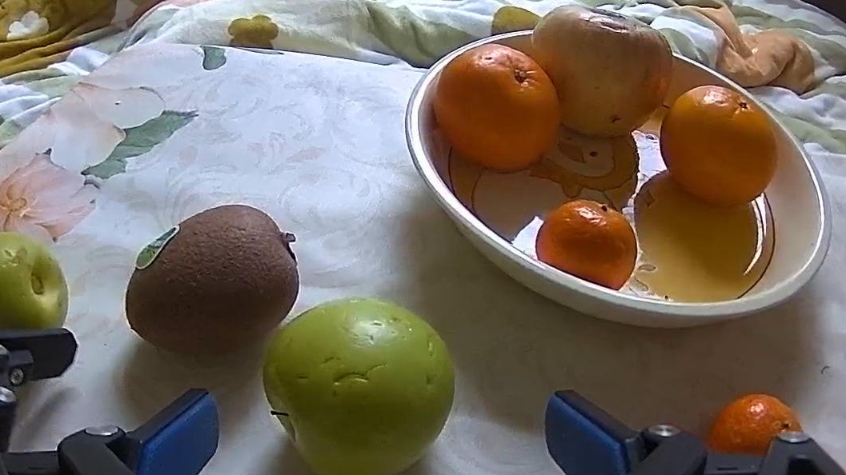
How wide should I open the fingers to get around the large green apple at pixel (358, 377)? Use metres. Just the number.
0.049
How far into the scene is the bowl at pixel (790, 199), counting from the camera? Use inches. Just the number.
9.0
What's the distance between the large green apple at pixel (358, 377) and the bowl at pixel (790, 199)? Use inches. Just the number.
8.6
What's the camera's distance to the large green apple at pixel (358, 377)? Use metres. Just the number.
0.150
